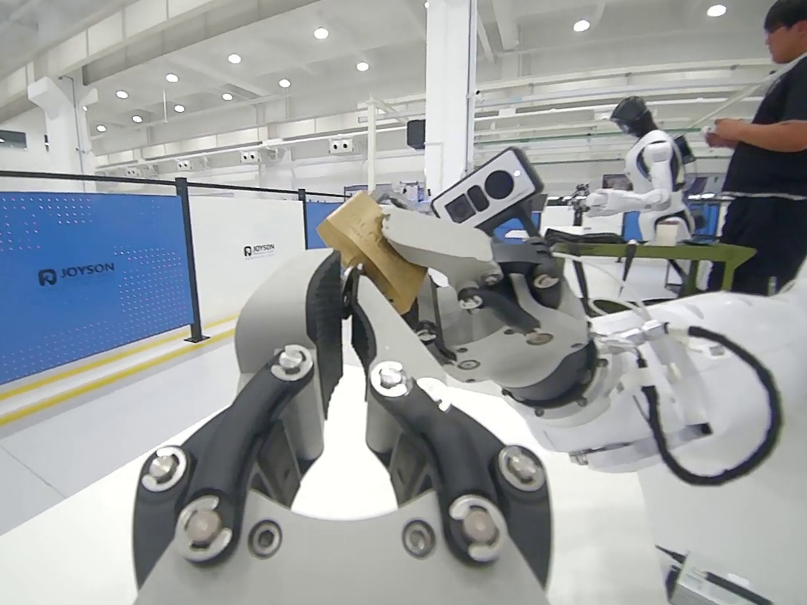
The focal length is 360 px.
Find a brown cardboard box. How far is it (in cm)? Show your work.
Location: (369, 245)
Edges: (339, 208), (415, 297)
Span in the image = √((415 − 339)² + (297 − 208)²) = 117 px
True span ≈ 5.3 cm
Distance from the camera = focal length × true span / span in the image = 360 × 5.3 / 117 = 16.3 cm
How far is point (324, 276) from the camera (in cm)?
11.8
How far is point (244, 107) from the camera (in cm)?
671.2
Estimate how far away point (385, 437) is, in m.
0.09
